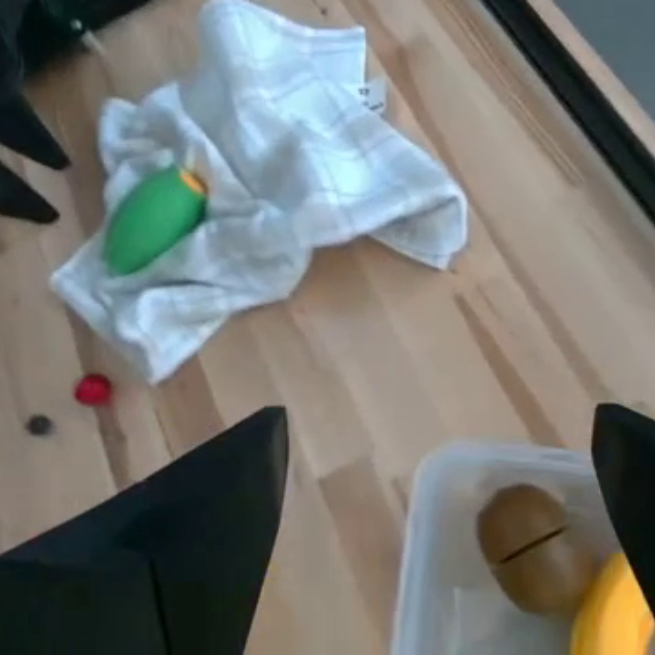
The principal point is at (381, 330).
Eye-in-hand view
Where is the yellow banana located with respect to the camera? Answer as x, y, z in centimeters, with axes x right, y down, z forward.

(11.2, 14.8, 29.7)

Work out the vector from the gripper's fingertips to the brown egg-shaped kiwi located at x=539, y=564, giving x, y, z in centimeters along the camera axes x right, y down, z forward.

(6.6, 10.3, 19.5)

